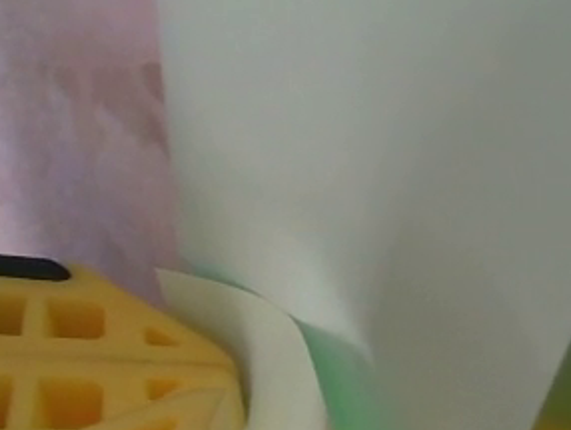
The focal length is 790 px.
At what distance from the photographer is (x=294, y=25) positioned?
0.106 m

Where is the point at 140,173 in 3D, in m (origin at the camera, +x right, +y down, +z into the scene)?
(-0.027, -0.008, 0.151)

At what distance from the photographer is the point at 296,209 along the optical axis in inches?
4.62

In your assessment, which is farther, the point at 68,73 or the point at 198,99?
the point at 68,73

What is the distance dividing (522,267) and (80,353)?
6.9cm

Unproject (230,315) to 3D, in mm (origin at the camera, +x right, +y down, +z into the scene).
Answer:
(-9, 17, 136)

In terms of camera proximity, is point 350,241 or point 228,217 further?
point 228,217

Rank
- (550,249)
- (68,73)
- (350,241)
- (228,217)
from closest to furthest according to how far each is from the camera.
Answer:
1. (550,249)
2. (350,241)
3. (228,217)
4. (68,73)

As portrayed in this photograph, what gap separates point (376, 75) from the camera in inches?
3.83

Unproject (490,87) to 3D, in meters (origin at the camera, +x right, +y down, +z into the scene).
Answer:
(0.023, -0.014, 0.085)

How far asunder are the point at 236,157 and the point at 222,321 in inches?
1.20

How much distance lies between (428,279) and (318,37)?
35mm

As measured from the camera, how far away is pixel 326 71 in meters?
0.104

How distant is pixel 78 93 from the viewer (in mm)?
161

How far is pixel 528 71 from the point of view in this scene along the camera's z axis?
0.266 ft

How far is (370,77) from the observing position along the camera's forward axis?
0.098 m

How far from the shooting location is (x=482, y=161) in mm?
89

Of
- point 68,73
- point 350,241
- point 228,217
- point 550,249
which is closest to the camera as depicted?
point 550,249

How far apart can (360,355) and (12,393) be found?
49 mm

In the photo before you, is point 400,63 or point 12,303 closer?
point 400,63

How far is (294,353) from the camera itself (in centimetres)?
12.2
